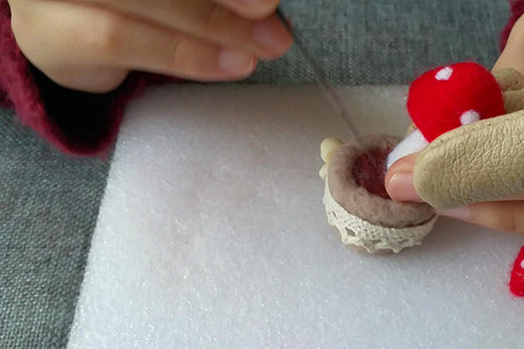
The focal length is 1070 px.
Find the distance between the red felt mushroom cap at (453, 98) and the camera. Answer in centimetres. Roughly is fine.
around 30 cm

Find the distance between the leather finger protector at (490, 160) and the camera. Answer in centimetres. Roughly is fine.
around 28 cm

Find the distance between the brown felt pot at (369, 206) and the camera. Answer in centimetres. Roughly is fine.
around 32 cm

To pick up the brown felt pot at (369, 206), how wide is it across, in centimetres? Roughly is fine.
around 4 cm

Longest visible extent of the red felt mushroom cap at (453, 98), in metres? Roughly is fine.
around 0.03 m

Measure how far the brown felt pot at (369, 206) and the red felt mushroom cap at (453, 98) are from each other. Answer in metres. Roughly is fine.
around 0.05 m

